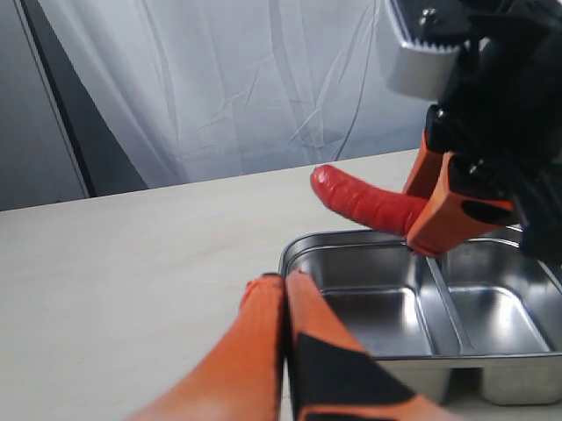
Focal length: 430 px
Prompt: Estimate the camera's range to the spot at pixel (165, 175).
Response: 823 mm

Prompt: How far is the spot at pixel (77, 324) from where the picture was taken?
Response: 431 mm

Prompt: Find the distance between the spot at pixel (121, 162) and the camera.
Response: 1068 mm

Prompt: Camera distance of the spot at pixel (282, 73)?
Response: 737 mm

